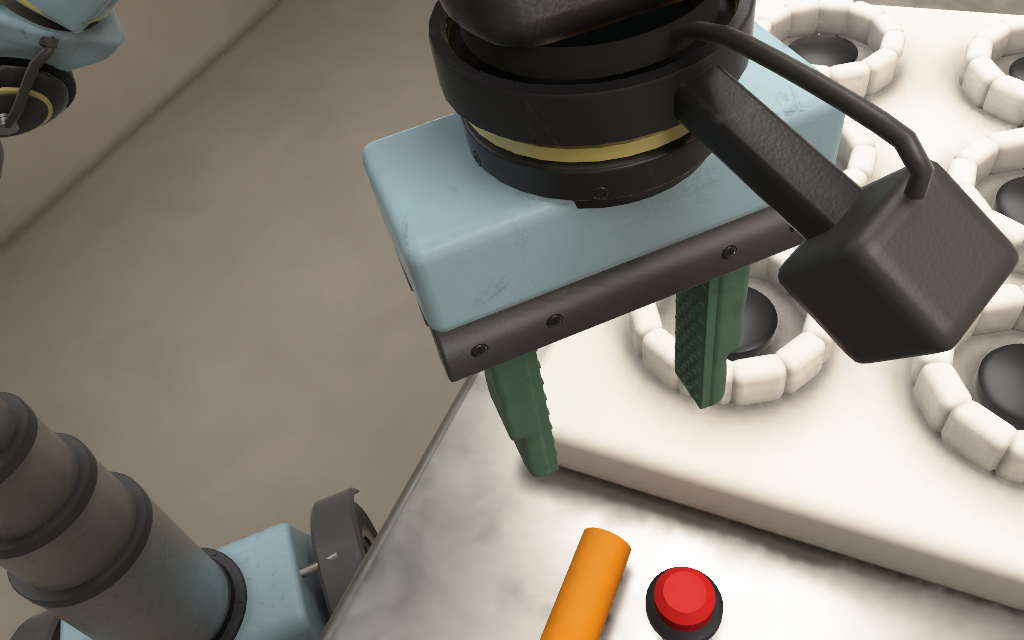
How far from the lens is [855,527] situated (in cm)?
51.6

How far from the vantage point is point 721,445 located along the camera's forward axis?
56.2 cm

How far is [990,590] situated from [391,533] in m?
0.413

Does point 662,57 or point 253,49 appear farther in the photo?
point 253,49

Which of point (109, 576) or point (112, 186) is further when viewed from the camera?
point (112, 186)

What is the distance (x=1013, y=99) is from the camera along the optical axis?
2.361ft

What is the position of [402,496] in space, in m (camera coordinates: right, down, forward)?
(-0.088, 0.142, 0.638)

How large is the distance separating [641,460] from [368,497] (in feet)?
3.776

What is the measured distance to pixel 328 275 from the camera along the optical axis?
207.4 centimetres

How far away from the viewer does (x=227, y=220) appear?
228.9 cm

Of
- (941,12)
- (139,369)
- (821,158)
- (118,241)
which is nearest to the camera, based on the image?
(821,158)

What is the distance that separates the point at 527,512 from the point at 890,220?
0.517 metres

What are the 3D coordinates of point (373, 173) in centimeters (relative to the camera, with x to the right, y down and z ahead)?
(-3.4, -3.6, 19.3)

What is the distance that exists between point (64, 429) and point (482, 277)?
6.535 feet

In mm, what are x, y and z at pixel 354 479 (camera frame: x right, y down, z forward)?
(-329, 333, 1654)

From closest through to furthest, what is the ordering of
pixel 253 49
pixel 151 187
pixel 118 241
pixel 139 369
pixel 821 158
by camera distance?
pixel 821 158 → pixel 139 369 → pixel 118 241 → pixel 151 187 → pixel 253 49

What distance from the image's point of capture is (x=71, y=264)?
2.259 m

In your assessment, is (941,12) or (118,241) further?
(118,241)

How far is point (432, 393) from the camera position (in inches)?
69.75

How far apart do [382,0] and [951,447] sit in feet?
9.663

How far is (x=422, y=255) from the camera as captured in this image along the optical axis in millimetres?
172

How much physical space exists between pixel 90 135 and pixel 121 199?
0.295 metres

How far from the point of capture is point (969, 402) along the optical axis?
1.696ft
